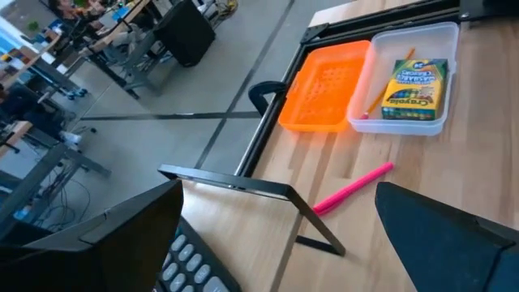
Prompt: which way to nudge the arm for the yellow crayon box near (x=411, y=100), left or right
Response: For the yellow crayon box near (x=411, y=100), it's right.

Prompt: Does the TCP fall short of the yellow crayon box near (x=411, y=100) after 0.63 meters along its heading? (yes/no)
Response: No.

